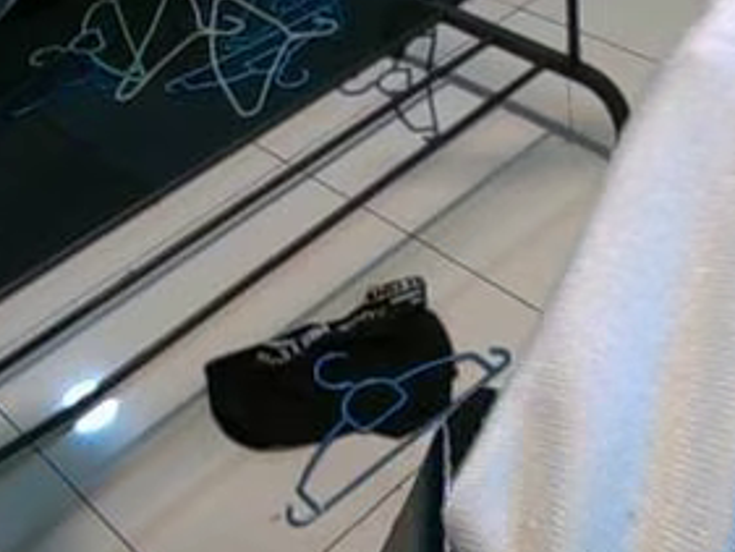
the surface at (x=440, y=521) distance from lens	3 inches
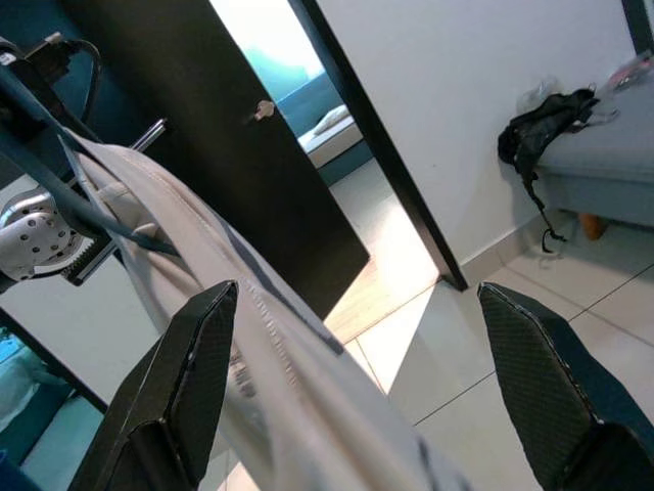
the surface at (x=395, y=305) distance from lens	52 inches
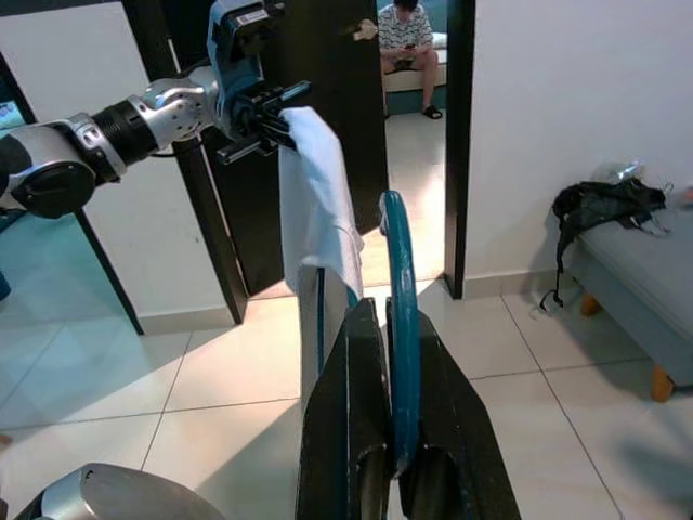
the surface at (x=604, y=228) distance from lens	44 inches
